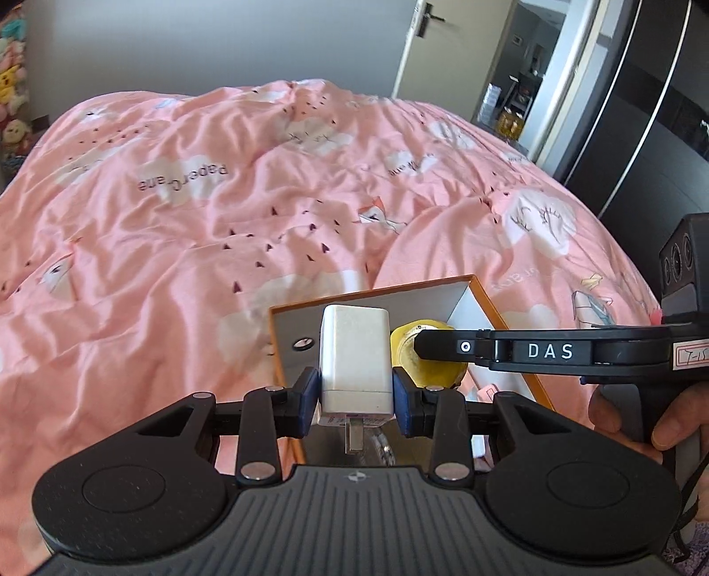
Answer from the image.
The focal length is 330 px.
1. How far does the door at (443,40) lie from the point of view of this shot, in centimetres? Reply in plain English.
164.0 centimeters or so.
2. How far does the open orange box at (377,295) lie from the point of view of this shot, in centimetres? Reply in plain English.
30.8 centimeters or so.
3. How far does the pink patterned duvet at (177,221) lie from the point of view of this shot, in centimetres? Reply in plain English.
45.4 centimeters or so.
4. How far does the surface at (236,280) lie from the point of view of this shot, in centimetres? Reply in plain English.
37.3 centimeters or so.
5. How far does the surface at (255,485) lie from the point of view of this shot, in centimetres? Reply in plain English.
5.7 centimeters or so.
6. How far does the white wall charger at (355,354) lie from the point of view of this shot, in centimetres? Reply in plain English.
14.1 centimeters or so.
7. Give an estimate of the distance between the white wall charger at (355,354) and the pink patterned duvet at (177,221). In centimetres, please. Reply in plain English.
approx 44.1 centimeters
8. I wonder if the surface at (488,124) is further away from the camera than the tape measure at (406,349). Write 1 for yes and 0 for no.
1
